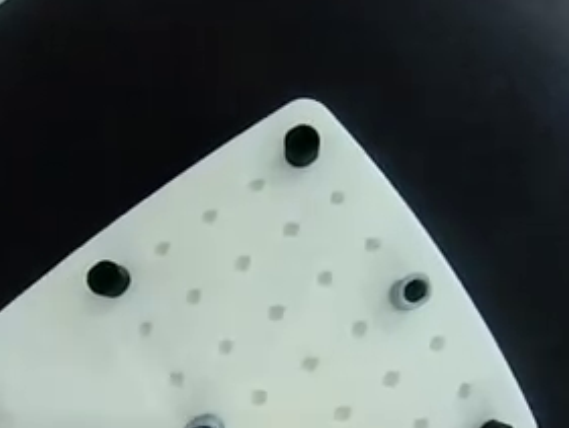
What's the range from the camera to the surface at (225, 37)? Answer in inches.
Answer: Roughly 7.1 inches from the viewpoint.
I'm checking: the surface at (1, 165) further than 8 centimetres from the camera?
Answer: yes
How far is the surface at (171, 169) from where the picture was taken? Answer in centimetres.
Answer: Looks like 16.0 centimetres.
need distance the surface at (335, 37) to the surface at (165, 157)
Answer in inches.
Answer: 3.6 inches or so.
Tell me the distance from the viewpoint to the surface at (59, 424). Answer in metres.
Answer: Around 0.124 metres.
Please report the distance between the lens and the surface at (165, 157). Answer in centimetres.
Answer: 16.1 centimetres from the camera.
